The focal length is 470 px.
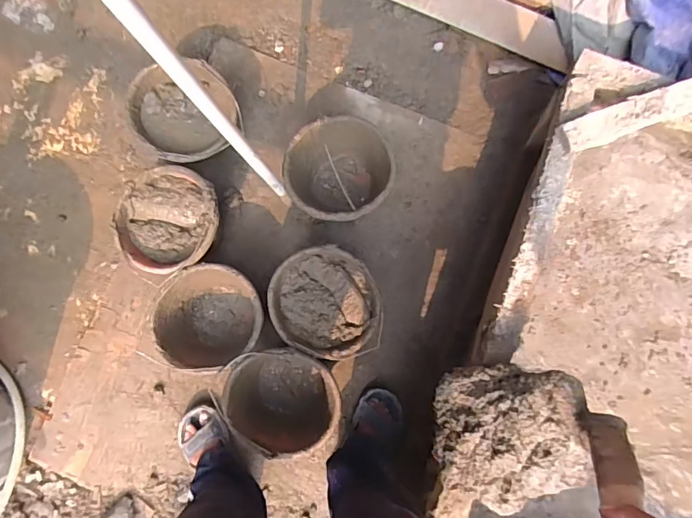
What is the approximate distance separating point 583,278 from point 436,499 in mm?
644

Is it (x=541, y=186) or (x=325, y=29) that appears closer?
(x=541, y=186)

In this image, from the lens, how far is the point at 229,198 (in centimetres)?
120.0

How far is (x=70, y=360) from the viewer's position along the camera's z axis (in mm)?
1187

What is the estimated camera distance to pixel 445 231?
1.195m

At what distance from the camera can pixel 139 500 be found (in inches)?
44.60

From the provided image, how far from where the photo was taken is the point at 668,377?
112.7 centimetres

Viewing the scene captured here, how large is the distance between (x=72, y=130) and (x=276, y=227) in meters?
0.644

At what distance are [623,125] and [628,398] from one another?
2.167ft

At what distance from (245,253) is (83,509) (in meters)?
0.744

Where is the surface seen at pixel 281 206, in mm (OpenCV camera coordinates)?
(-171, -138, 1223)

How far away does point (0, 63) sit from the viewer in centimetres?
130.3

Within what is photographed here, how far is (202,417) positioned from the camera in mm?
1125

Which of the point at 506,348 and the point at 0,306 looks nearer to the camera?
the point at 506,348

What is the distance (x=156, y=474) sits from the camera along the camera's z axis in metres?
1.146

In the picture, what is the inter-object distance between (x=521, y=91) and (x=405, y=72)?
308mm

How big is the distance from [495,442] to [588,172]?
0.693 meters

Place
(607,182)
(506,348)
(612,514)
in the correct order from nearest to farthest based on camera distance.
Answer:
(612,514), (506,348), (607,182)

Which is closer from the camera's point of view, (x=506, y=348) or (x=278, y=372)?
(x=506, y=348)

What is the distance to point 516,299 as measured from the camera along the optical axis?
822mm

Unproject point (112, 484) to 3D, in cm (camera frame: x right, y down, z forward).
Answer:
(-58.0, 56.0, 114.1)

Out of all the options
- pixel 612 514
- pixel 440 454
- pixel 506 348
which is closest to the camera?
pixel 612 514

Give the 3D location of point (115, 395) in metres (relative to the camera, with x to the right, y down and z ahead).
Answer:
(-0.583, 0.346, 1.165)
